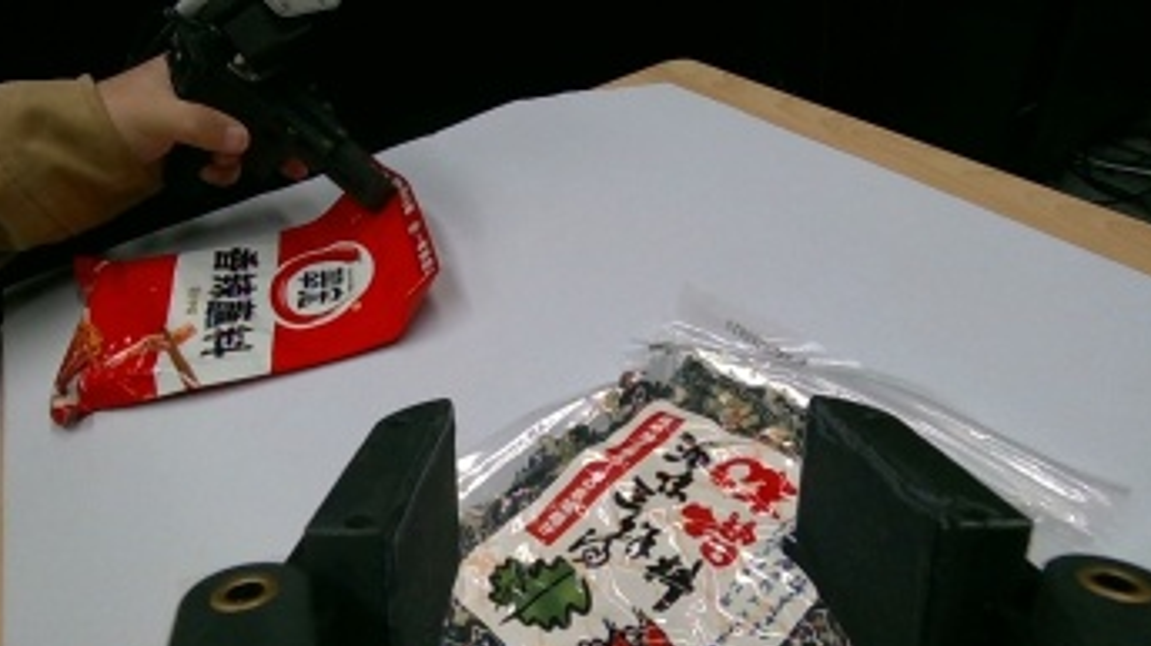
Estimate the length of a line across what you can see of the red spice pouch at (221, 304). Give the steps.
Actual size ≈ 19.8 cm
Opposite edges: (67, 348), (428, 247)
Size in the image = √((428 − 67)² + (348 − 247)²) = 375 px
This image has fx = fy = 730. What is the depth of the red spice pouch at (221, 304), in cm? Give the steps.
Distance = focal length × actual size ÷ size in the image = 730 × 19.8 ÷ 375 = 38.5 cm
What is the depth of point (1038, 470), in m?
0.27
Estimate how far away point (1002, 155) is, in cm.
145.2
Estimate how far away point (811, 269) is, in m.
0.38
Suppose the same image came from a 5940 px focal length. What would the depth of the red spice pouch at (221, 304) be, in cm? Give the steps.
Distance = focal length × actual size ÷ size in the image = 5940 × 19.8 ÷ 375 = 313.6 cm
